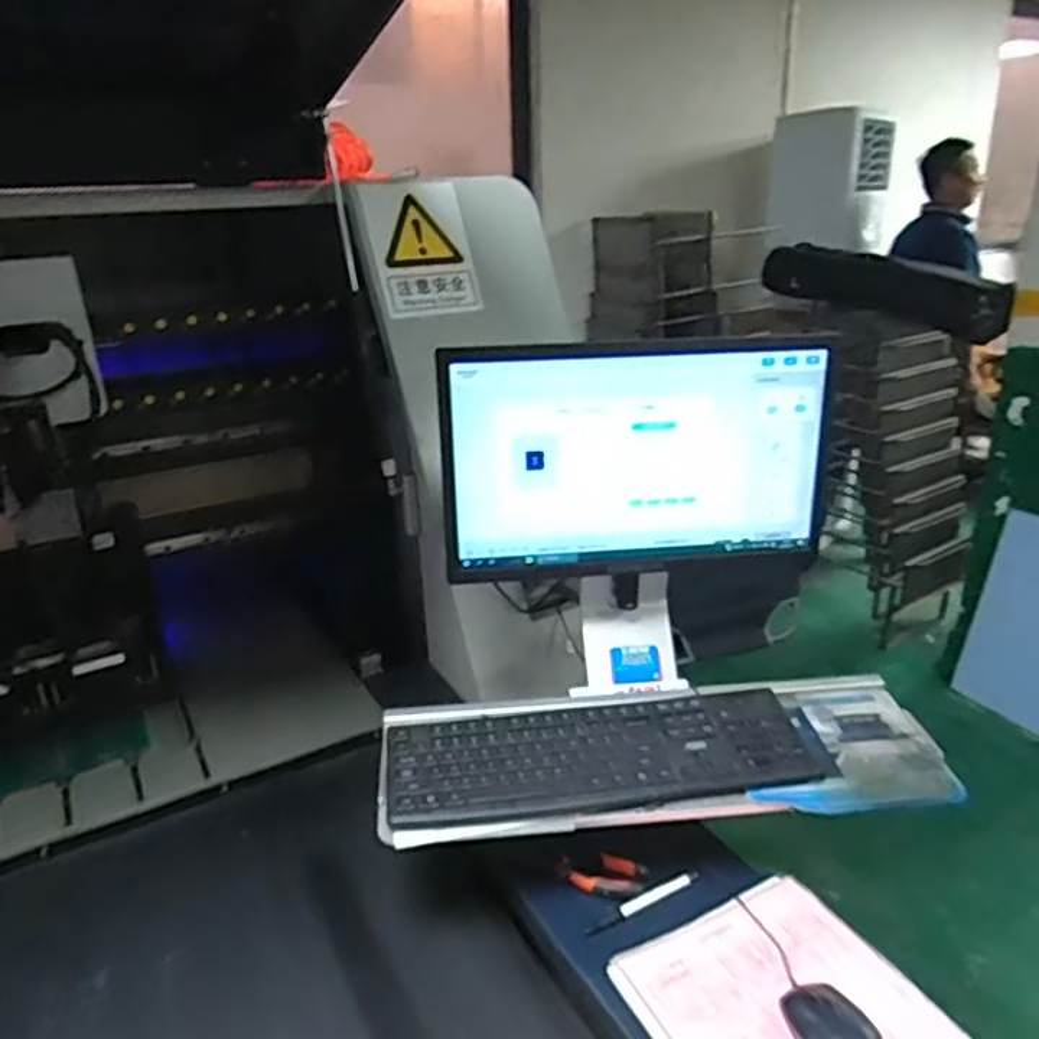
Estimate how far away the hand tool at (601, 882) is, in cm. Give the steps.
Opposite edges: (557, 868), (644, 878)
Real size parallel to the image plane ≈ 9.2 cm
Size in pixels = √((644 - 557)² + (878 - 868)²) = 88 px
Focal length ≈ 820 px
Distance = focal length · real size / size in pixels = 820 · 9.2 / 88 = 85.7 cm
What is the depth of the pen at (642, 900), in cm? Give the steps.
Opposite edges: (587, 932), (697, 874)
Real size parallel to the image plane ≈ 12.8 cm
Size in pixels = √((697 - 587)² + (932 - 874)²) = 124 px
Distance = focal length · real size / size in pixels = 820 · 12.8 / 124 = 84.6 cm
